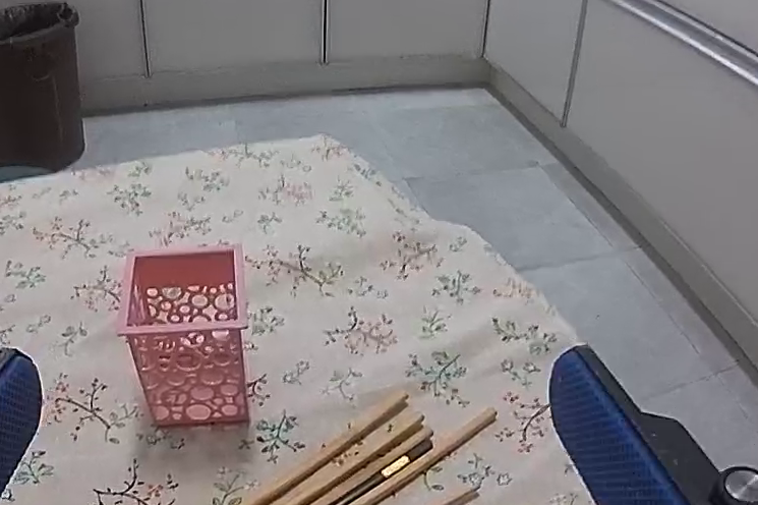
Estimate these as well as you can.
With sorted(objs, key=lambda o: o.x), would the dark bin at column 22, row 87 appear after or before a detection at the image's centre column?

Before

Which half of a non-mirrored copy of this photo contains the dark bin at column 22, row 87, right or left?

Left

